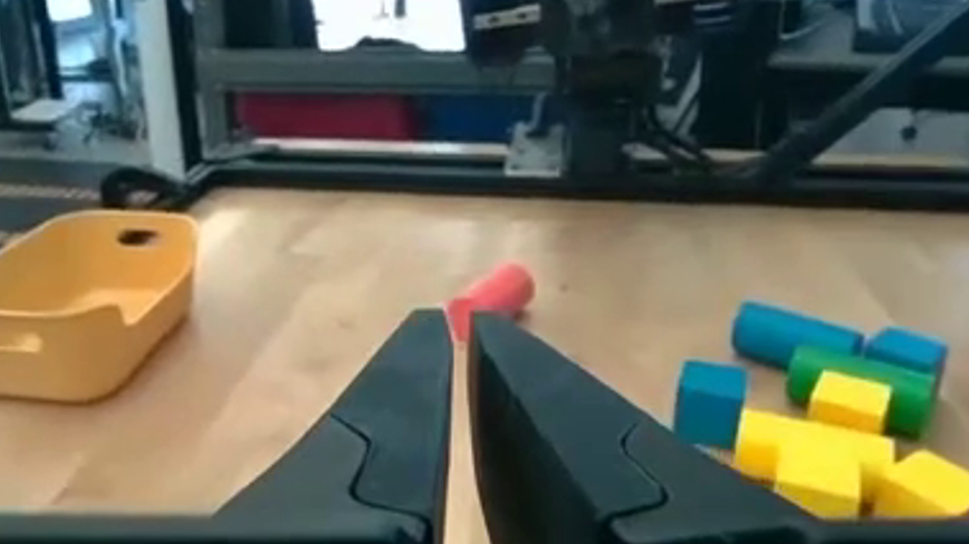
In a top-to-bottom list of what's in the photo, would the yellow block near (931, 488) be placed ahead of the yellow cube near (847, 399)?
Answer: No.
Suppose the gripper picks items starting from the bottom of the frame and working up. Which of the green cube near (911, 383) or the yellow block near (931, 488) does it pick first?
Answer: The yellow block.
